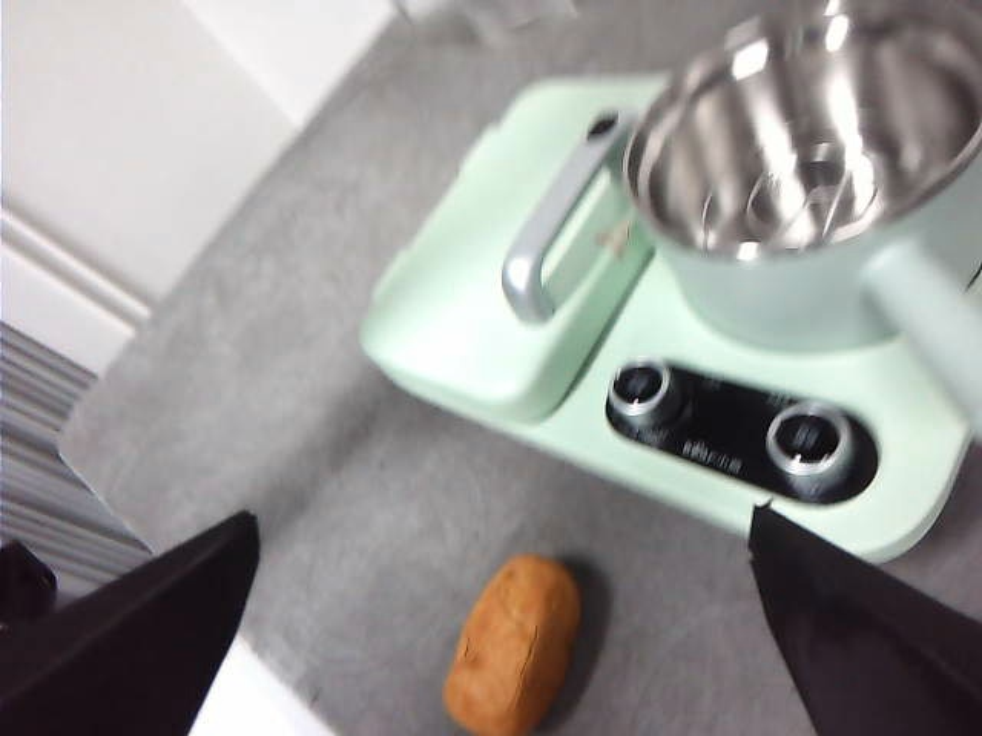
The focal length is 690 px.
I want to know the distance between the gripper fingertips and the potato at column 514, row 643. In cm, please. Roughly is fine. 25cm
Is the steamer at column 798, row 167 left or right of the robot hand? right
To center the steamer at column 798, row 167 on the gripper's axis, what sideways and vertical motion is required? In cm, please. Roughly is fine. right by 15cm, up by 4cm
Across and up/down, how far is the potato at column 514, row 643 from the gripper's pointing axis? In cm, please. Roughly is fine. right by 1cm, down by 18cm
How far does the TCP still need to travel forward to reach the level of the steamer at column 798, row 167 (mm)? 264mm
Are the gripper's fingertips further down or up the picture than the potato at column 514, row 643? up
